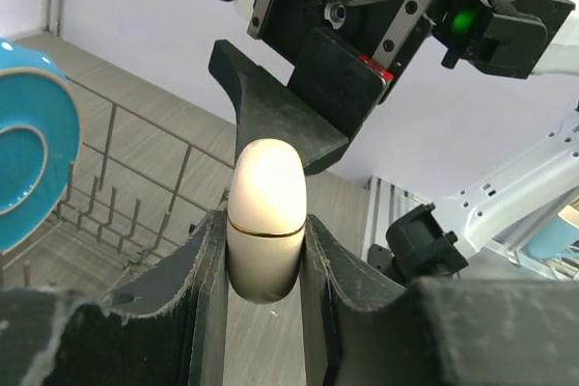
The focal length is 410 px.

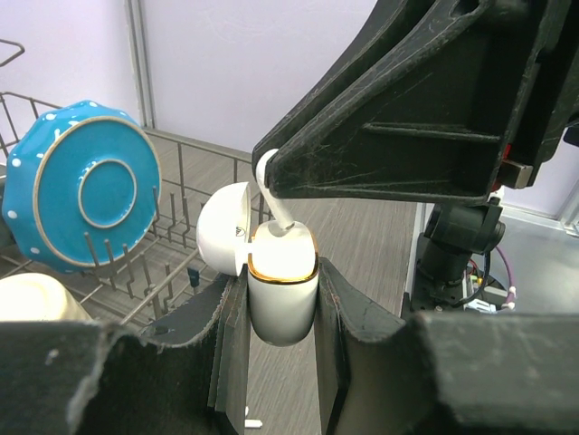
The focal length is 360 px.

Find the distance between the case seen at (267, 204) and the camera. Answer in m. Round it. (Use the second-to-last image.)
around 0.11 m
